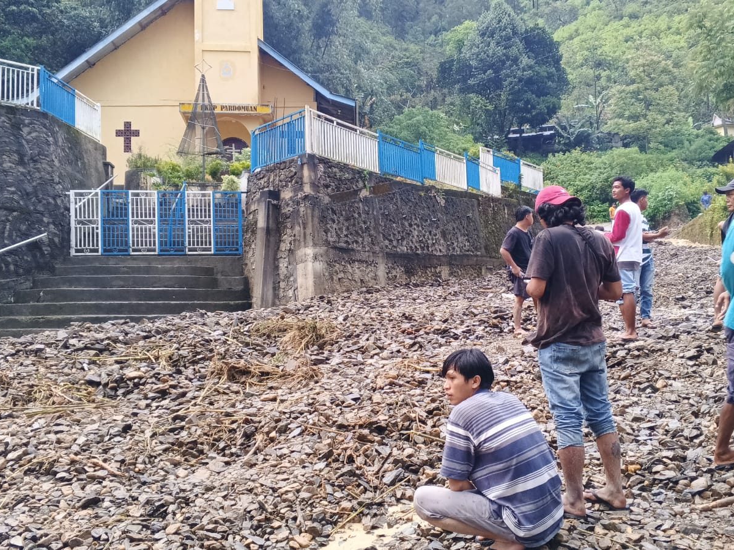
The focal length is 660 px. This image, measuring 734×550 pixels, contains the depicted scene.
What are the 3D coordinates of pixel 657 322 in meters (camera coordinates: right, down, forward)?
(3.34, 0.55, 7.42)

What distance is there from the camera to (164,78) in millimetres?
23781

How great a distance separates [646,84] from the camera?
39.8 meters

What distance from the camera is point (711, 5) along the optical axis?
2147 centimetres

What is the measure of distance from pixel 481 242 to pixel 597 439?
13473 mm

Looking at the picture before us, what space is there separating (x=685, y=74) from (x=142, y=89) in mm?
32516

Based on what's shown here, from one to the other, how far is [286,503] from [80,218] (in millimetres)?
11250

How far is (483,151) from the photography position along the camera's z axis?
18.3 meters

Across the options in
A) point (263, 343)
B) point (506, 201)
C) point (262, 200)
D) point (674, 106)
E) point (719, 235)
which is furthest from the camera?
point (674, 106)

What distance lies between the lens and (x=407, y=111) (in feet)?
95.0

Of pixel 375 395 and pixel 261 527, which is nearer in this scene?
pixel 261 527

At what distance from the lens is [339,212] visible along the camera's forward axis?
1254 cm

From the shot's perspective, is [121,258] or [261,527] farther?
[121,258]

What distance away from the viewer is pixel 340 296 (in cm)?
1175

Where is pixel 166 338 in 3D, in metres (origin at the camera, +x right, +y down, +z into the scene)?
(-2.50, 0.80, 8.43)

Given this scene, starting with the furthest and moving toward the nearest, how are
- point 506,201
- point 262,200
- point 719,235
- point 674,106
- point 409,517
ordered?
point 674,106, point 719,235, point 506,201, point 262,200, point 409,517

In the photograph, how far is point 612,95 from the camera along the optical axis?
130 feet

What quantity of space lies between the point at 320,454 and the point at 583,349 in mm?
2149

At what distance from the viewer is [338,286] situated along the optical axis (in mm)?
12220

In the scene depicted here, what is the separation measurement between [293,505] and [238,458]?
3.32ft

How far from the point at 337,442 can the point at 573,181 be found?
30.0 meters

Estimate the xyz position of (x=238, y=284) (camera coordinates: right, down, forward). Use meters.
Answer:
(-2.49, 0.19, 13.07)

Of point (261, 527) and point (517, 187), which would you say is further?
point (517, 187)
